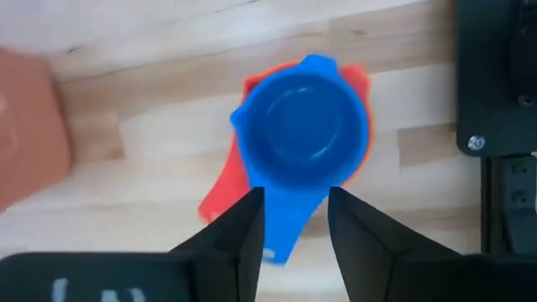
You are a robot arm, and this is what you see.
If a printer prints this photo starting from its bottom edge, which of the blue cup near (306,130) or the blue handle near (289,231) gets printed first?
the blue handle
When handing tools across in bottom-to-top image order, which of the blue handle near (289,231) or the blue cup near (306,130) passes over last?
the blue cup
